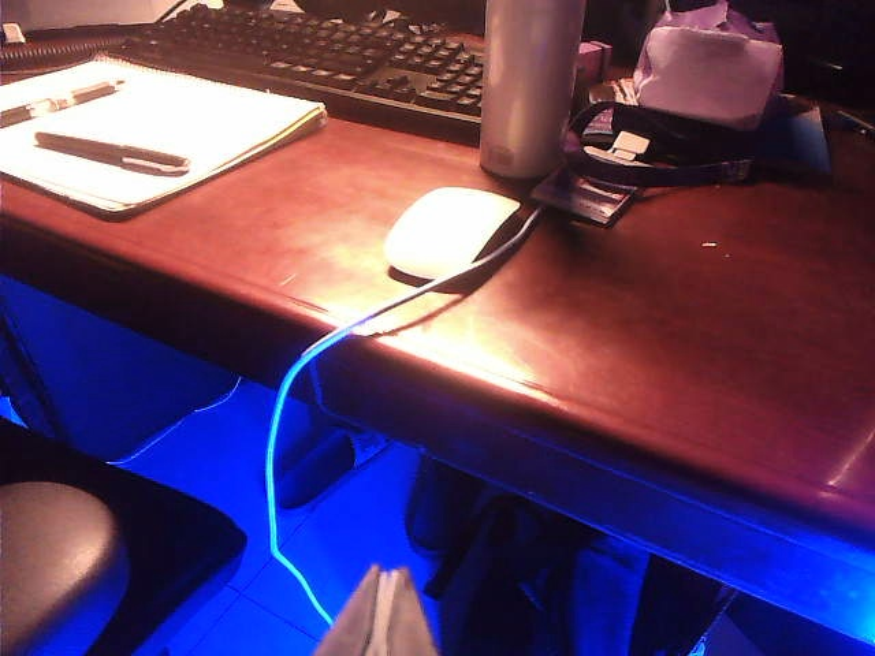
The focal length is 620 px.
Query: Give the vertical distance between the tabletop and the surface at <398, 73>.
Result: 2.4 cm
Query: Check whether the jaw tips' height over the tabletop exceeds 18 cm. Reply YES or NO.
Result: NO
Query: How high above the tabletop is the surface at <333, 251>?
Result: 0.0 cm
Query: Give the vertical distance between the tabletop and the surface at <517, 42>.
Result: 9.2 cm
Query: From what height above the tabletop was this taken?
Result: 20.0 cm
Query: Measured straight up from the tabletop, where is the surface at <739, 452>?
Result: 0.0 cm
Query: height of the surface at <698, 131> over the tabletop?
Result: 1.7 cm
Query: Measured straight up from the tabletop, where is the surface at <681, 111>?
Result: 2.6 cm
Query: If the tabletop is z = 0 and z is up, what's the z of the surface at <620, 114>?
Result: 1.7 cm
